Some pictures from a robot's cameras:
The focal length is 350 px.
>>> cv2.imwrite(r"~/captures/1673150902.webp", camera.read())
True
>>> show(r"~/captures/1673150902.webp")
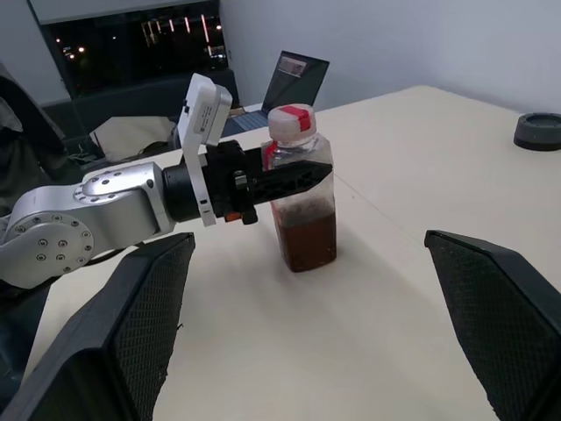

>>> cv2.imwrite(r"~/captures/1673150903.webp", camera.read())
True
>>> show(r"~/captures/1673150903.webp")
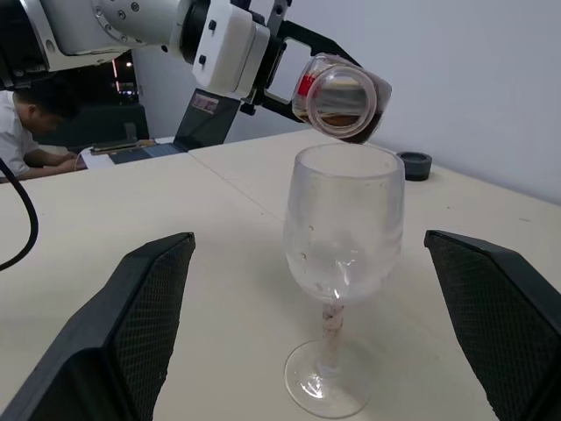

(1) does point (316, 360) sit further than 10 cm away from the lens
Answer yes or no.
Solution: yes
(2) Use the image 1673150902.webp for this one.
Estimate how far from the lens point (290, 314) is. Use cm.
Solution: 31.1 cm
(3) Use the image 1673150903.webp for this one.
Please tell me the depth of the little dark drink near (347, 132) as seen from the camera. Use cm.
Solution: 21.2 cm
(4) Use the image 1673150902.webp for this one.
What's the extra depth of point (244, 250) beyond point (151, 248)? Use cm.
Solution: 30.8 cm
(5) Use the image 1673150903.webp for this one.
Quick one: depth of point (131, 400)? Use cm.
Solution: 6.3 cm
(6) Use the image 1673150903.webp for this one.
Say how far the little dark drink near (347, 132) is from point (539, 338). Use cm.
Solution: 16.7 cm
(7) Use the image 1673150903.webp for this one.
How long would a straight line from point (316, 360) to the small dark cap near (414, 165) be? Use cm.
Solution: 44.3 cm
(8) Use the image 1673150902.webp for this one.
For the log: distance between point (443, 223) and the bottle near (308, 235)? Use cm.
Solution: 16.2 cm
